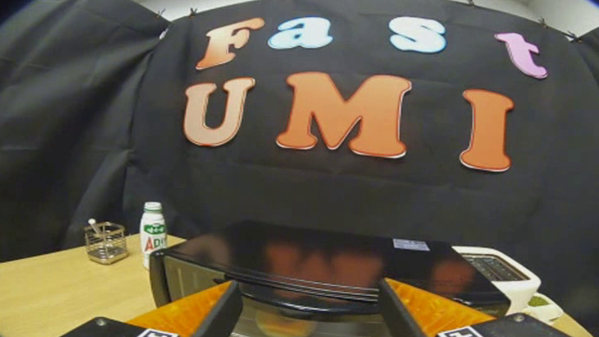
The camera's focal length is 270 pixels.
How much more depth does the white appliance near (506, 274) have than the dark handle near (305, 302) in inches?

5.1 in.

How much farther than the surface at (389, 107) is the surface at (236, 39) from the camera in inches?

6.6 in.

The surface at (245, 105) and the green label near (153, 234): which one is nearer to the camera?

The green label near (153, 234).

Depth check: which is nearer the camera, the surface at (360, 26) or the surface at (203, 25)?

The surface at (360, 26).

So how far is the surface at (245, 105) from the white appliance near (506, 274) in inches?

33.8 in.

Tell me if the surface at (229, 117) is farther away than the surface at (150, 333).

Yes.

how far the dark handle near (305, 302) from the green label near (153, 234)
(Unit: inches)

16.0 in.

